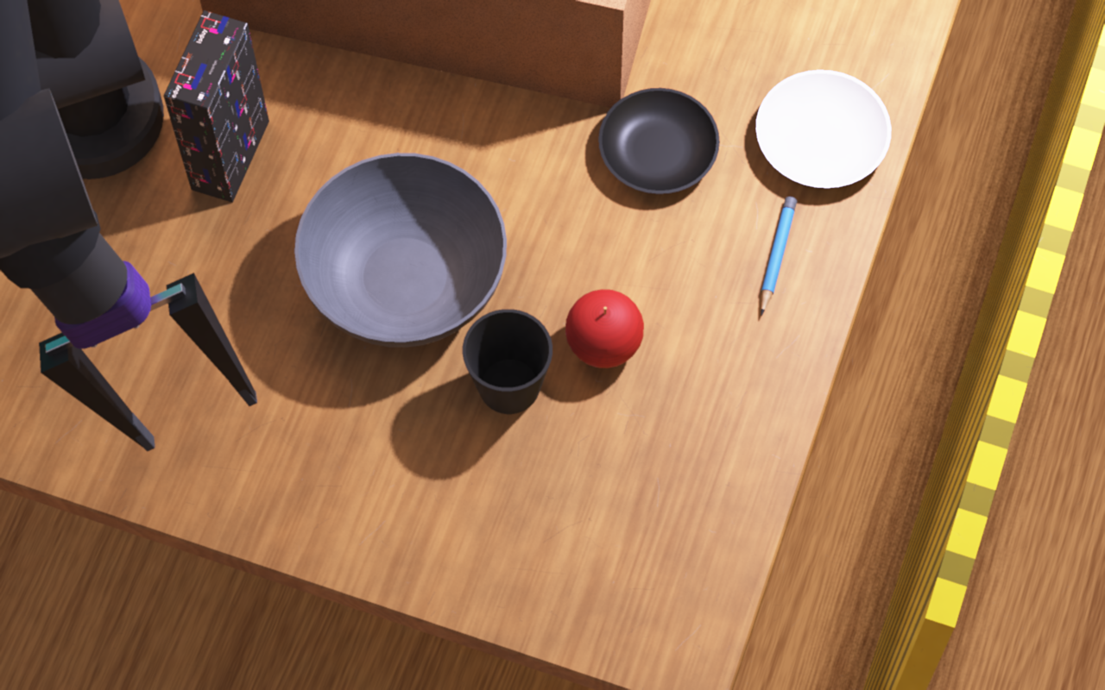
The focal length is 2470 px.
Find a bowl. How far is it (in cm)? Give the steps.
Location: (400, 249)
Opposite edges: (309, 295), (495, 202)
Apparent size = √((495 - 309)² + (295 - 202)²) = 208 px
Real size ≈ 18.1 cm
Distance from the camera = focal length × real size / apparent size = 2470 × 18.1 / 208 = 214.9 cm
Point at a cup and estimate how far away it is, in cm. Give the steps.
Location: (508, 359)
Opposite edges: (488, 312), (533, 402)
Apparent size = √((533 - 488)² + (402 - 312)²) = 101 px
Real size ≈ 8.6 cm
Distance from the camera = focal length × real size / apparent size = 2470 × 8.6 / 101 = 210.3 cm
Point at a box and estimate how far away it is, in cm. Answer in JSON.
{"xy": [217, 106], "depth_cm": 210.0}
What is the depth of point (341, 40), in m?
2.283
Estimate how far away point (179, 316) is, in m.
1.759
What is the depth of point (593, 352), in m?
2.118
